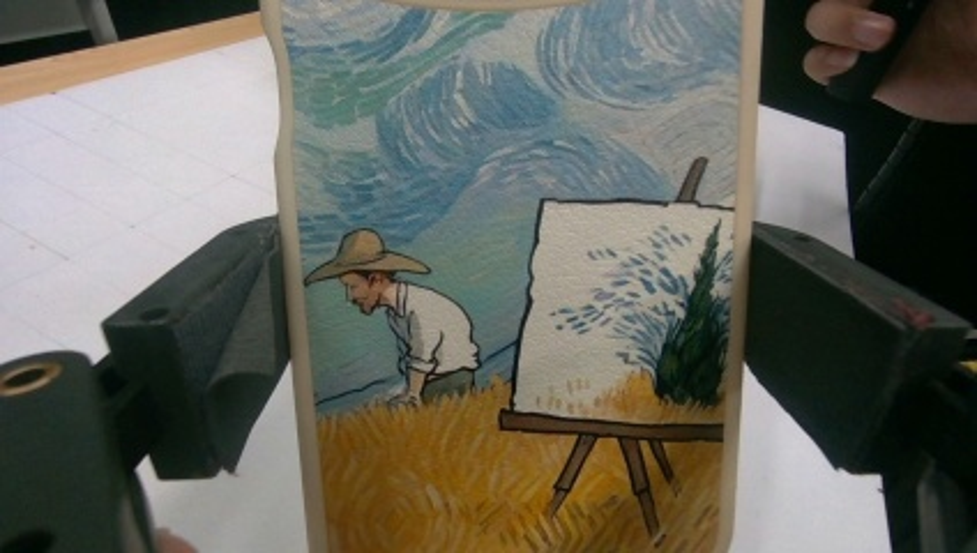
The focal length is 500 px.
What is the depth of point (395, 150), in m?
0.078
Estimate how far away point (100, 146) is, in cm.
28.3
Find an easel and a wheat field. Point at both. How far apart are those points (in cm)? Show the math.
Easel: pixel (595, 429), depth ≈ 8.4 cm
Wheat field: pixel (438, 480), depth ≈ 8.5 cm
Gap in the image plane ≈ 2.8 cm
Depth gap = 8.5 - 8.4 = 0.1 cm
Straight-line distance = √(gap in the image plane² + depth gap²) = √(2.8² + 0.1²) = 2.8 cm
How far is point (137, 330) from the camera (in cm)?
6.0
